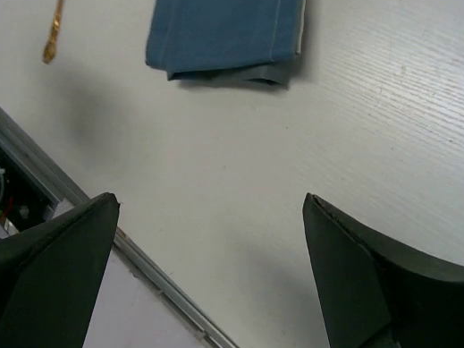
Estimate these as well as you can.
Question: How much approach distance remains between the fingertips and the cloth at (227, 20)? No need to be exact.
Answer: 0.21 meters

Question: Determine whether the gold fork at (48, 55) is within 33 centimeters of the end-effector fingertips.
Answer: no

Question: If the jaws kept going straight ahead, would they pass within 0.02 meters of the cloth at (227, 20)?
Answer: no

